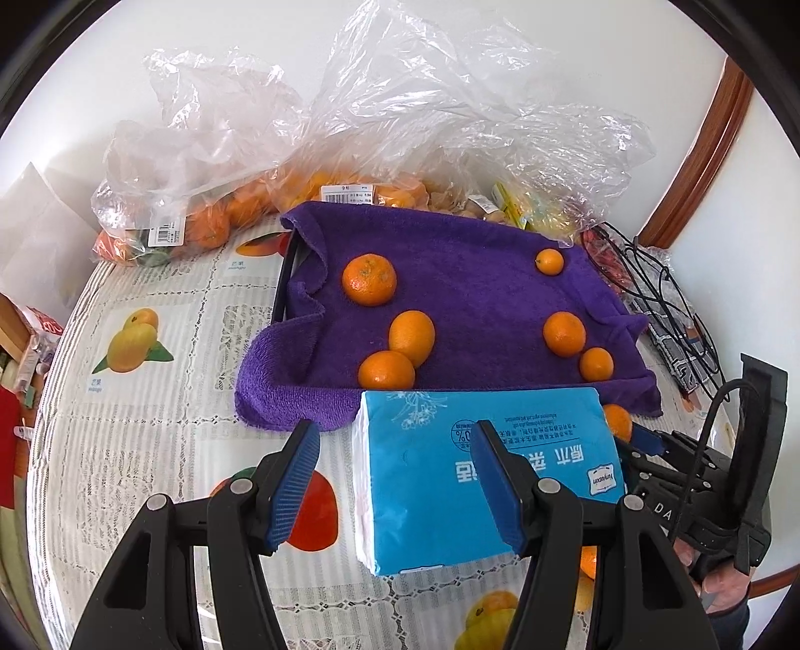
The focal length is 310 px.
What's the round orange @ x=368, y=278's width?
4.2 cm.

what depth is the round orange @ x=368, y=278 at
22.5 cm.

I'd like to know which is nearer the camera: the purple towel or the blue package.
The blue package.

